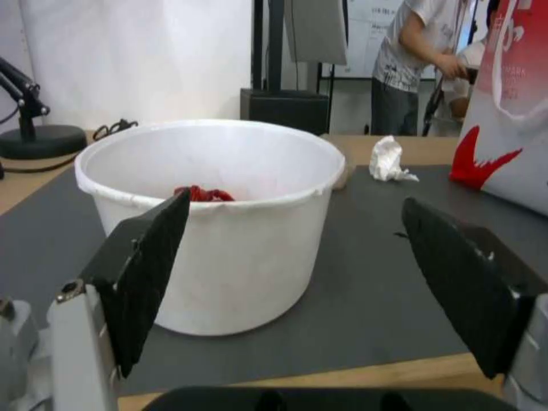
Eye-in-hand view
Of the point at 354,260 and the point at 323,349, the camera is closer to the point at 323,349.
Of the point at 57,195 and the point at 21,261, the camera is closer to the point at 21,261.
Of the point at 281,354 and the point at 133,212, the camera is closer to the point at 133,212.
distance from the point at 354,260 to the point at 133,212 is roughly 22.5 centimetres
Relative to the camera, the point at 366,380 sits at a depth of 19.2 centimetres.
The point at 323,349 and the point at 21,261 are 28.5 centimetres apart.
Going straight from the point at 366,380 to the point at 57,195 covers 42.0 centimetres.
